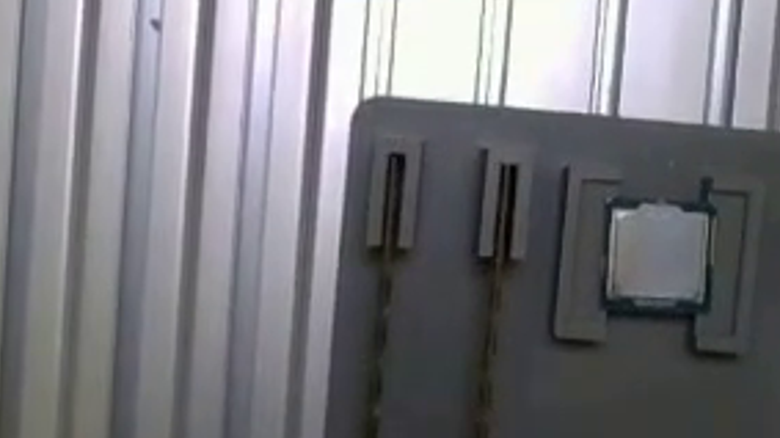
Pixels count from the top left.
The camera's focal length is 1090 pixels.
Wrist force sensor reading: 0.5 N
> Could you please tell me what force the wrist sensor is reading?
The wrist force sensor is reading 0.5 N.
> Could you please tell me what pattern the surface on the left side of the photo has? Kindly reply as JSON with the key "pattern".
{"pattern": "parallel ridges and grooves"}
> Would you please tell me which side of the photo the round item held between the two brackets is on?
The item between the two brackets is on the right side, but it is square rather than round.
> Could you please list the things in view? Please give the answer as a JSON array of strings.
["grey panel", "processor chip", "two brackets beside the chip", "two narrow slotted holders", "two thin upright strips in the holders", "silvery background surface"]
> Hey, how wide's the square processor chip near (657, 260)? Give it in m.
0.033
